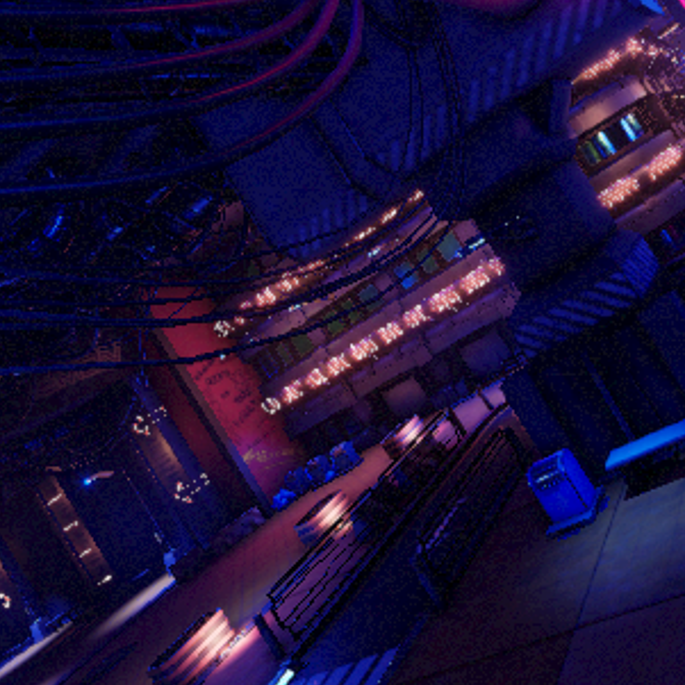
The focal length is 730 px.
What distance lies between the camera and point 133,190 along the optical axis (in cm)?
374

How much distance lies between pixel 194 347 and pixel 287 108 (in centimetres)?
2283

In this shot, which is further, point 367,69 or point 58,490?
point 58,490

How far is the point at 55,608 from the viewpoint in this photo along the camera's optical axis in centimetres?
4803

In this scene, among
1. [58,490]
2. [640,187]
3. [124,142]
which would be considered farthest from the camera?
[58,490]

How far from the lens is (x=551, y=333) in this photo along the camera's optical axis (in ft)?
47.5

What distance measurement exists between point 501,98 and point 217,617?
51.9 ft

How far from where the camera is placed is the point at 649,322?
12.8 metres

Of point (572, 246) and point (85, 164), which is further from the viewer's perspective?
point (85, 164)

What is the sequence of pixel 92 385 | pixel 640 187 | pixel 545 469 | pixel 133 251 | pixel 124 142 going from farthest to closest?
pixel 92 385, pixel 640 187, pixel 133 251, pixel 124 142, pixel 545 469

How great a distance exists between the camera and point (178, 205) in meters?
22.0

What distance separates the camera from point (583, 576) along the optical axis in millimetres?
11747

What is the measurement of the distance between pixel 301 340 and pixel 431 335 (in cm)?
763

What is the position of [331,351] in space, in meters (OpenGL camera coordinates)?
(-0.35, -0.26, -36.57)

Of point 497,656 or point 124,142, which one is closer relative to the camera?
point 497,656

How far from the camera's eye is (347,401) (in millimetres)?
36899

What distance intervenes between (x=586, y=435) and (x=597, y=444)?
281mm

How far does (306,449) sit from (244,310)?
35330mm

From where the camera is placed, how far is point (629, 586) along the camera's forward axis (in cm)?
1062

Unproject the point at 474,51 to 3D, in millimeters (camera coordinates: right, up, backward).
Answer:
(2395, 5304, -12464)

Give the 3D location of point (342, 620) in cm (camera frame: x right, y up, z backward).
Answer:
(16, -625, -1794)

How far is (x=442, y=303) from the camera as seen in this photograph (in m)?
31.9

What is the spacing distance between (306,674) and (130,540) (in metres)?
28.1
